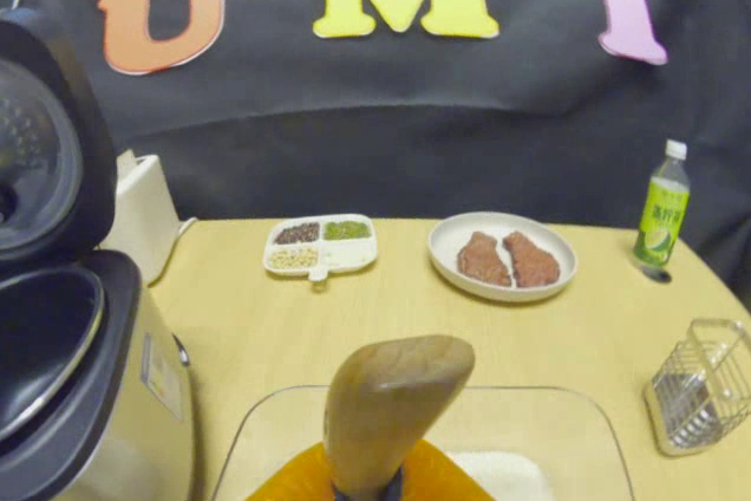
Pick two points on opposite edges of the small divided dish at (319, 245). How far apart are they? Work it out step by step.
True size ≈ 16.5 cm
Edges: (265, 252), (377, 243)
Size in the image = √((377 - 265)² + (252 - 243)²) = 112 px
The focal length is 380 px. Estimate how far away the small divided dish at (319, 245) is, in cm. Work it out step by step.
Distance from the camera = focal length × true size / size in the image = 380 × 16.5 / 112 = 56.0 cm
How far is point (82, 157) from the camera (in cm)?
18.5
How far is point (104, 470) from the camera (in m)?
0.142
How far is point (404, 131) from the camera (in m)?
0.668
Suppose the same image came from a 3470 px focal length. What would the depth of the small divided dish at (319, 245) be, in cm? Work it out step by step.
Distance from the camera = focal length × true size / size in the image = 3470 × 16.5 / 112 = 511.2 cm
